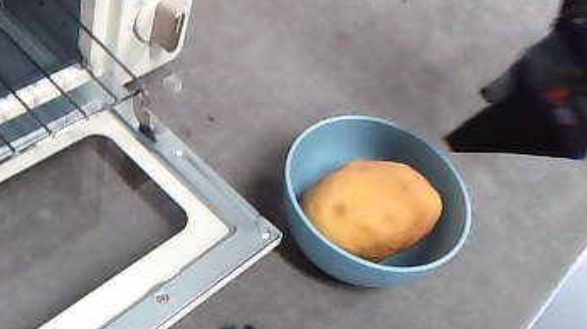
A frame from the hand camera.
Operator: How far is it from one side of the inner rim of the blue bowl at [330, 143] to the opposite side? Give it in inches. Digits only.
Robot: 4.4
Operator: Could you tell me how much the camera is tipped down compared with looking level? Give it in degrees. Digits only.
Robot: 47
